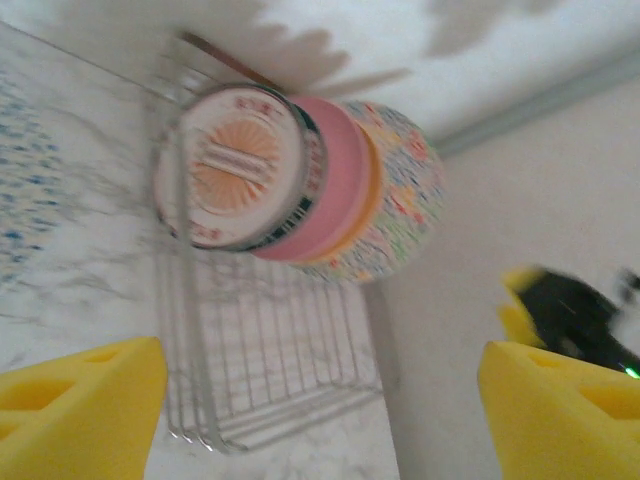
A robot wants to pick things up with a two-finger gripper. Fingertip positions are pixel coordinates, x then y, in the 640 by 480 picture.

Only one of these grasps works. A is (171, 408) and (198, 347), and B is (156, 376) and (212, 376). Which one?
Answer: B

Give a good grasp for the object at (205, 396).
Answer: [[159, 404], [213, 359]]

